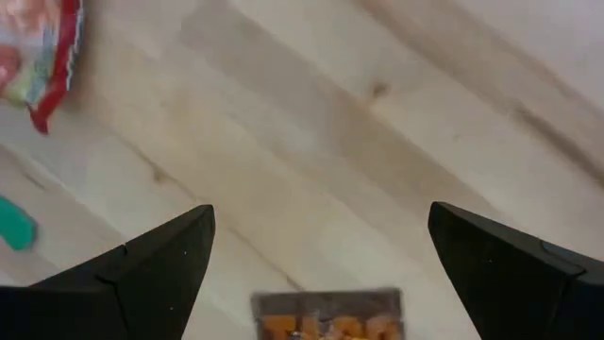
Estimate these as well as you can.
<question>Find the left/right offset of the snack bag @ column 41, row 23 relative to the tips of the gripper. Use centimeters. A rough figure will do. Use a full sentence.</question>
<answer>In the left-right direction, the snack bag @ column 41, row 23 is displaced from the claw by 12 centimeters left.</answer>
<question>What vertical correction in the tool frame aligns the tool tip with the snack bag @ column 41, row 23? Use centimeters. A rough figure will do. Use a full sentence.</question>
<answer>For the arm to point straight at the snack bag @ column 41, row 23, its up/down shift in the tool frame is 7 centimeters up.</answer>
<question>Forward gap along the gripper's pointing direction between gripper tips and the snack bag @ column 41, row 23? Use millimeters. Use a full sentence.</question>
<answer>The gripper's remaining advance to be level with the snack bag @ column 41, row 23 is 47 millimeters.</answer>
